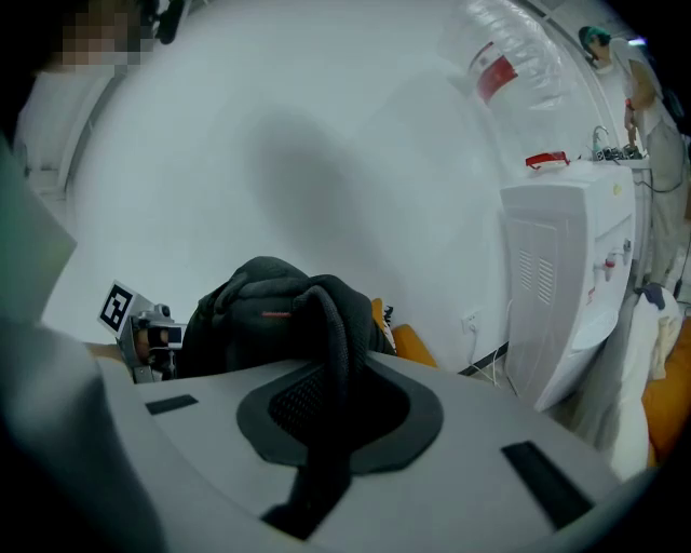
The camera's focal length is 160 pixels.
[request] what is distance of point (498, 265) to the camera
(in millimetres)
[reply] 467 mm
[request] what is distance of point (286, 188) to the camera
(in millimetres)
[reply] 405 mm
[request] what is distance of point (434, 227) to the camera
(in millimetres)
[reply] 436 mm
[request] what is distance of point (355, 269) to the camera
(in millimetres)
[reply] 470 mm
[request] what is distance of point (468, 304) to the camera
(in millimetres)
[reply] 508 mm
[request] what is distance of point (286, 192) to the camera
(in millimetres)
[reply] 408 mm
